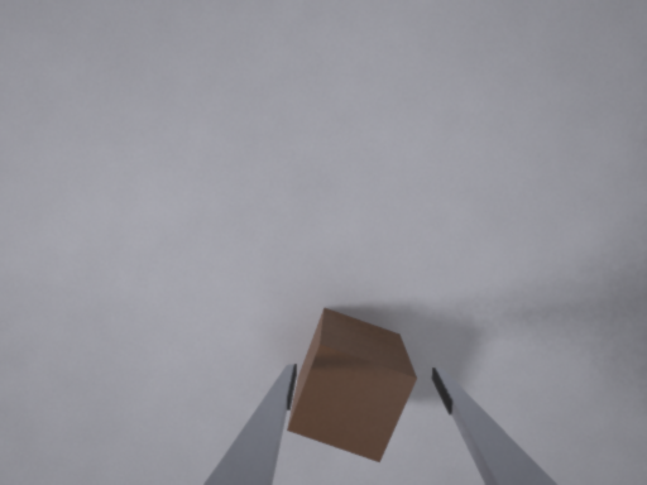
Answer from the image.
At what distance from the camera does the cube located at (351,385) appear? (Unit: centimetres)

~11.6 centimetres.

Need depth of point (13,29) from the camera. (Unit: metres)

~0.133 metres.

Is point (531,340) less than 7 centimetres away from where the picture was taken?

No.

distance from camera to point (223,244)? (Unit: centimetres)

~14.3 centimetres.

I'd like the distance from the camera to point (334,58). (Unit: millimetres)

~130 millimetres.

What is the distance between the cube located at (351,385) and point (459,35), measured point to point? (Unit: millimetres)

~126 millimetres.

